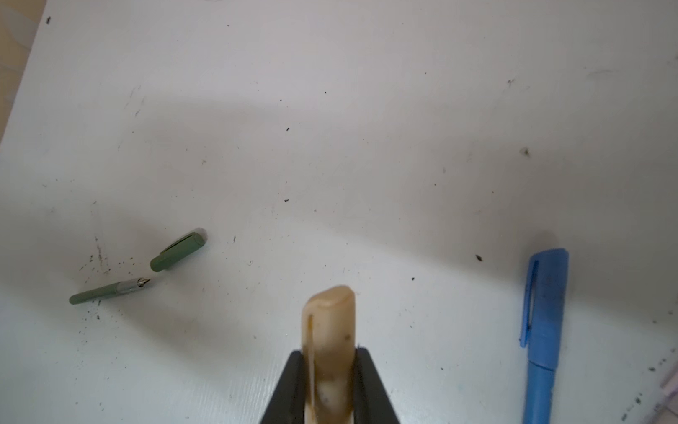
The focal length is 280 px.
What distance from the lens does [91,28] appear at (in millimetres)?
376

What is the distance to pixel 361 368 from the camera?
0.268 ft

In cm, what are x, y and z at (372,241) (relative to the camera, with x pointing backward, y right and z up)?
(-20.1, 2.4, -1.9)

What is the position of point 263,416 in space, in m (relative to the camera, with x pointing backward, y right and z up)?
(-0.069, -0.018, -0.047)

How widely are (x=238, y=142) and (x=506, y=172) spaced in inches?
8.44

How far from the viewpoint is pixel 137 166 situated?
0.985 feet

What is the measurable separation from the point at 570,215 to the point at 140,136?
38.9cm

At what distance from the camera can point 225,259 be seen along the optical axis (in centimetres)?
24.2

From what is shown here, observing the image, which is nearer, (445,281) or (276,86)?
(445,281)

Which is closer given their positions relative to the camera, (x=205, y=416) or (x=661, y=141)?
(x=661, y=141)

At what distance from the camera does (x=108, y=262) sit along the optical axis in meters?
0.29

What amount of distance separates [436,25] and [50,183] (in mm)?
486

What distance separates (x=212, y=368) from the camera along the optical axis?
0.759 ft

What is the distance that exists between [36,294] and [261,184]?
1.110ft

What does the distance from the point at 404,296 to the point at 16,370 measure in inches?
18.31

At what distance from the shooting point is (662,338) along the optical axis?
0.15m

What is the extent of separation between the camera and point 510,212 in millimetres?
175

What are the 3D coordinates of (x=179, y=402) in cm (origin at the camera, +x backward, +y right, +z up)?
(-23.8, -13.6, -15.2)

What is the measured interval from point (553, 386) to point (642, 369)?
0.138 feet

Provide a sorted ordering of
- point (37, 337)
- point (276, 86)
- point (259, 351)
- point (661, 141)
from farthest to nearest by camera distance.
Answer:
point (37, 337) > point (276, 86) > point (259, 351) > point (661, 141)

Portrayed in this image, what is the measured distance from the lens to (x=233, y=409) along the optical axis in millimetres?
220

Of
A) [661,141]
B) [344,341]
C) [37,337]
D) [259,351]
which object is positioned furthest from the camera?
[37,337]
